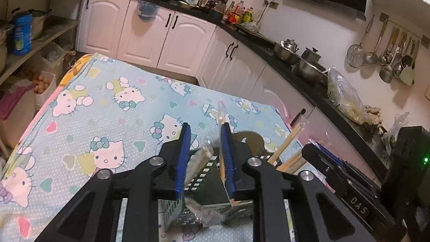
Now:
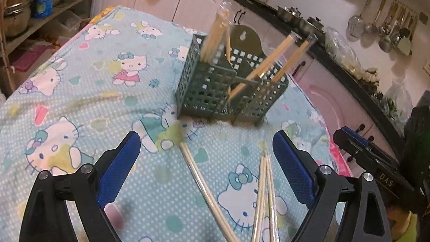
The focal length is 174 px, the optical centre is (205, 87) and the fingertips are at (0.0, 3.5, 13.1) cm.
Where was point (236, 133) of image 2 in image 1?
[230, 236]
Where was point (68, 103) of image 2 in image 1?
[46, 218]
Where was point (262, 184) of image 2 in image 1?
out of view
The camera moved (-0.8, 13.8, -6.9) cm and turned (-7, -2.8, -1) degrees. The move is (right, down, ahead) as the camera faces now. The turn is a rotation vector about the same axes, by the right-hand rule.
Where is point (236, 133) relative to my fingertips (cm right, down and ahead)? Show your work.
In image 1: (230, 236)
Lens distortion: too large to triangulate
Depth ≈ 30.4 cm
Right of the camera ≈ 5.6 cm
Down from the camera ≈ 8.2 cm
Offset = (right, down, depth) - fingertips = (5.6, 8.2, 30.4) - (0.0, 3.5, 13.1) = (5.6, 4.7, 17.3) cm
Between the fingers? no
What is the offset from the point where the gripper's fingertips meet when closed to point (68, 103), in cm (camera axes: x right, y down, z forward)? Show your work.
In image 1: (46, 218)
Lens distortion: too large to triangulate
Depth ≈ 20.4 cm
Right of the camera ≈ -20.8 cm
Down from the camera ≈ 2.4 cm
Offset = (right, down, depth) - fingertips = (-20.8, 2.4, 20.4) - (0.0, 3.5, 13.1) = (-20.8, -1.1, 7.3) cm
Between the fingers? no
